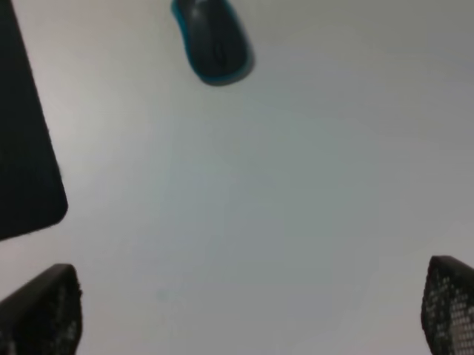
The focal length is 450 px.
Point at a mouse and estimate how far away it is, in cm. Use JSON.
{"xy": [213, 40], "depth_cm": 41.6}
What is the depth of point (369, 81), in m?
0.464
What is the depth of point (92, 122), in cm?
43.5
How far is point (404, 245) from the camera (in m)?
0.430
